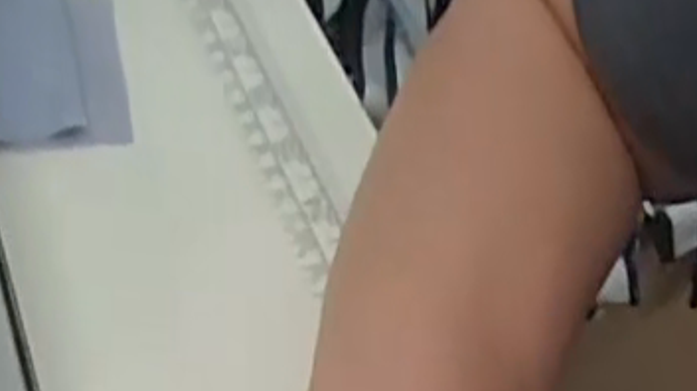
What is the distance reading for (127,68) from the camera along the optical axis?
0.404m

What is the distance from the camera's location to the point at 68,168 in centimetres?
37.7

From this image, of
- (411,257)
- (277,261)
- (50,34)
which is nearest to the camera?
(411,257)

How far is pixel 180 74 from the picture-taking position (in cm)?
41.0

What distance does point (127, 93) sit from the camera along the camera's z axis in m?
0.396

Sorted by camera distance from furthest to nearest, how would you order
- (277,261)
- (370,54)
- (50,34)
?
(370,54), (50,34), (277,261)

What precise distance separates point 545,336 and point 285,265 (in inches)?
3.44

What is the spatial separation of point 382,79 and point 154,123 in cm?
26.4

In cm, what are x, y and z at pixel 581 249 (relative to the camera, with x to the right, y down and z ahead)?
(6.1, 1.4, 32.6)

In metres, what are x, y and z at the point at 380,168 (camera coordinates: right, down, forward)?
(0.009, -0.008, 0.356)

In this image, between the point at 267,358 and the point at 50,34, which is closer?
the point at 267,358

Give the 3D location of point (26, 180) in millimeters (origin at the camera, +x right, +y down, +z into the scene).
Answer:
(-96, -4, 373)

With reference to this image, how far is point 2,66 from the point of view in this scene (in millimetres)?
390

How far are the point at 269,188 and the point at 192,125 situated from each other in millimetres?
35

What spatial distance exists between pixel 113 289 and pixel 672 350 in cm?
77.2

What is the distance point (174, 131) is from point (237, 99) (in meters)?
0.026

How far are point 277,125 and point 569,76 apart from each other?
98 millimetres

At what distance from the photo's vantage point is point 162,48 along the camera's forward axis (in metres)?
0.416

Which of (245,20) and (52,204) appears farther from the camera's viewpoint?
(245,20)

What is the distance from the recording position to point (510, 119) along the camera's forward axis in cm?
34.6

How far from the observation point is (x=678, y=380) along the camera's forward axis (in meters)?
1.075

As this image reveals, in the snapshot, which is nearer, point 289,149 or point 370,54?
point 289,149

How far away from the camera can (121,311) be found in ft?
1.174
